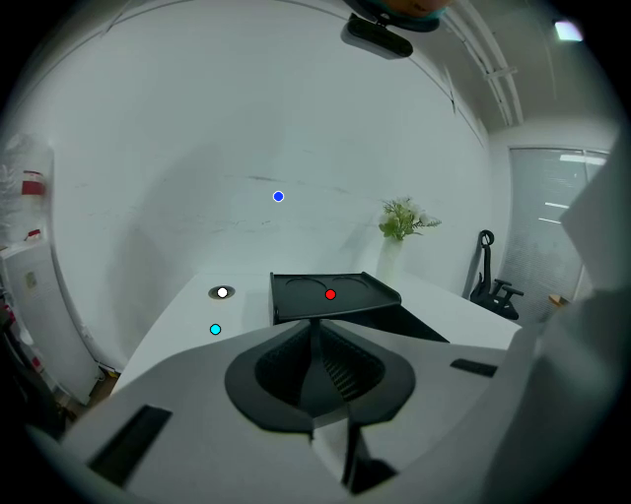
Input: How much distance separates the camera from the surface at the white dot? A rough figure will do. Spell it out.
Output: Thirty-two centimetres.
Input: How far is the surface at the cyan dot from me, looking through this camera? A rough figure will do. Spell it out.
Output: Twenty-two centimetres.
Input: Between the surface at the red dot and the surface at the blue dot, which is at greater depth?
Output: The surface at the blue dot.
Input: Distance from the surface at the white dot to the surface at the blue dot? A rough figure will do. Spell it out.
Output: Thirty centimetres.
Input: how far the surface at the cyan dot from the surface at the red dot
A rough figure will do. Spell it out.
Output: Twenty-two centimetres.
